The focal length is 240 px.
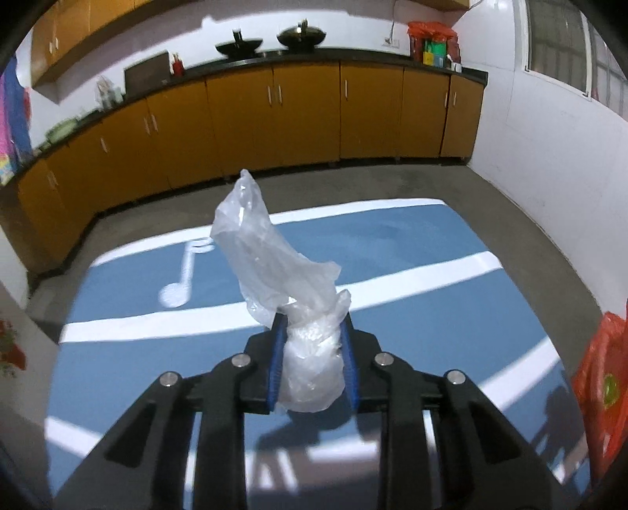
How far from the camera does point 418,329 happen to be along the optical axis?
169mm

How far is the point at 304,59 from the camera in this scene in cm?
99.6

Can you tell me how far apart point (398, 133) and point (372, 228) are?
1469 mm

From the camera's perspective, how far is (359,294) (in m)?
0.198

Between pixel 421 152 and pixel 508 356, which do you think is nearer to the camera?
pixel 508 356

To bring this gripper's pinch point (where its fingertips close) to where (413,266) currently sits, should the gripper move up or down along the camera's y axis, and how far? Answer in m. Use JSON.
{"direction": "up", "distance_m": 0.025}

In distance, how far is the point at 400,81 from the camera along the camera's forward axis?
1130 millimetres

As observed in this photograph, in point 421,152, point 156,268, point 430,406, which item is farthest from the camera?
point 421,152

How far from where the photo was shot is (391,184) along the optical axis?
54.00 inches

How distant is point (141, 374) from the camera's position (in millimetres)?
143

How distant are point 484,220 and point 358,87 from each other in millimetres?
1058

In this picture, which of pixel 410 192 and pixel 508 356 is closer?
pixel 508 356

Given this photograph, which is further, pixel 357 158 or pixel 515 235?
pixel 357 158

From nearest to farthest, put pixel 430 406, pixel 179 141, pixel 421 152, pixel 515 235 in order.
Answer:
pixel 430 406 → pixel 515 235 → pixel 179 141 → pixel 421 152

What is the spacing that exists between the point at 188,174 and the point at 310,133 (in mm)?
810

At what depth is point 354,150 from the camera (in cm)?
144.5

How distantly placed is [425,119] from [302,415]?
1766 millimetres

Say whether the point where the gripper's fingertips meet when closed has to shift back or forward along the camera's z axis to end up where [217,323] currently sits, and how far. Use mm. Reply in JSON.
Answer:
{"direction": "forward", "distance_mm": 51}

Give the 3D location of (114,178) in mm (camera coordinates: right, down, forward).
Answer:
(-1359, -535, 1166)

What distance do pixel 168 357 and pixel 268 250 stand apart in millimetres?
138

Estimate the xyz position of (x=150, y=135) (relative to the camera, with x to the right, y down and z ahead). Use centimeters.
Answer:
(-98.5, -73.2, 107.6)

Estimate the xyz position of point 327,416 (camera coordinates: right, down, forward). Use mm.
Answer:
(10, 102, 129)

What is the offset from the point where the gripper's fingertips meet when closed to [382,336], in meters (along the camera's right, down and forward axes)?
(0.052, 0.025, 0.038)

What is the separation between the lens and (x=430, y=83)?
1.137 metres

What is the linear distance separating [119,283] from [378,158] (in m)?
1.769

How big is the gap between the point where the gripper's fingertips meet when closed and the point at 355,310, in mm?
66

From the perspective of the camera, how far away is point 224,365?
0.231 feet
